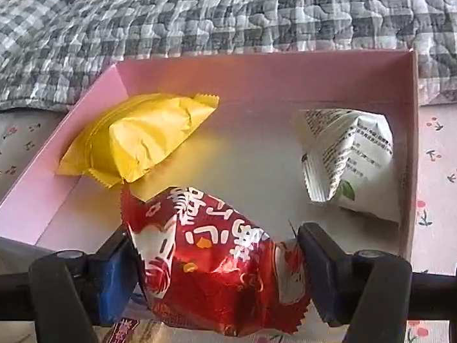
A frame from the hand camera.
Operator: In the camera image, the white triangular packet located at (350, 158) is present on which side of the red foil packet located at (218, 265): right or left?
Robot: right
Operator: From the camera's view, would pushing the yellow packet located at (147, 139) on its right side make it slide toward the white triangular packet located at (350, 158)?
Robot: no
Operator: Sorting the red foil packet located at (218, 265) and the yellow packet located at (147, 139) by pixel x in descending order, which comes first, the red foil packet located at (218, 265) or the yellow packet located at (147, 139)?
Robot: the red foil packet
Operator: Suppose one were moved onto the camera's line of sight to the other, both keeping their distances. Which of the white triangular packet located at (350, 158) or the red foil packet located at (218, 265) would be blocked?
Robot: the white triangular packet
